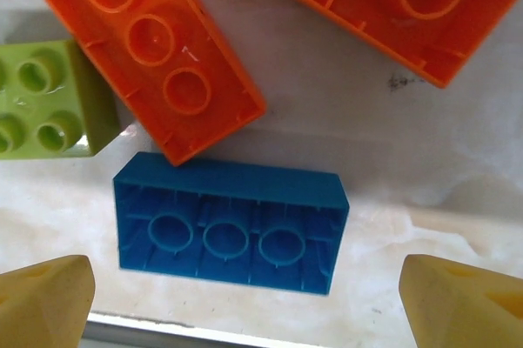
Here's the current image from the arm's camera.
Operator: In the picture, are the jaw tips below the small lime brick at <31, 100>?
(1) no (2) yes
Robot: (2) yes
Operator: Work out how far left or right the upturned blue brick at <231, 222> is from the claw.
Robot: 0.4 centimetres left
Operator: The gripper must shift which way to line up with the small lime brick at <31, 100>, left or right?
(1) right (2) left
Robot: (2) left
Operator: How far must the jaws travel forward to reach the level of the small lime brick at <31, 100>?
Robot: 1.7 centimetres
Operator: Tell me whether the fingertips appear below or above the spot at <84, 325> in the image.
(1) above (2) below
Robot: (1) above
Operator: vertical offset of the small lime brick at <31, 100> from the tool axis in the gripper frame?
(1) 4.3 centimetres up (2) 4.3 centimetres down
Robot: (1) 4.3 centimetres up
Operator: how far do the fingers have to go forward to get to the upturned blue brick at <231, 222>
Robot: 0.7 centimetres
